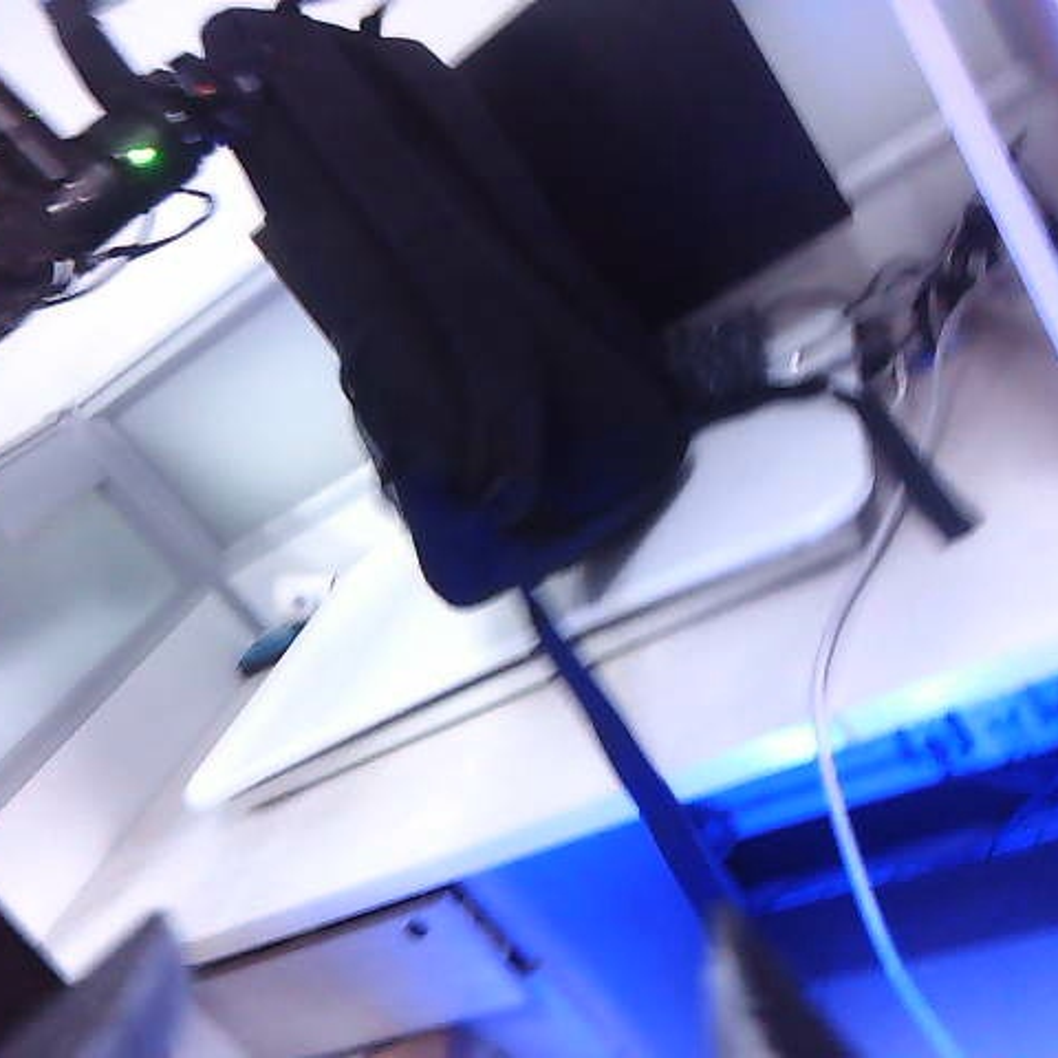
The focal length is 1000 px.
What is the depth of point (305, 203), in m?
0.738
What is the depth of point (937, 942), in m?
1.337
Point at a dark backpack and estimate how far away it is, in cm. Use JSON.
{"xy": [521, 419], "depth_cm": 79.1}
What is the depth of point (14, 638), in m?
1.185
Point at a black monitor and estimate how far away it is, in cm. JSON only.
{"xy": [653, 122], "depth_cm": 93.5}
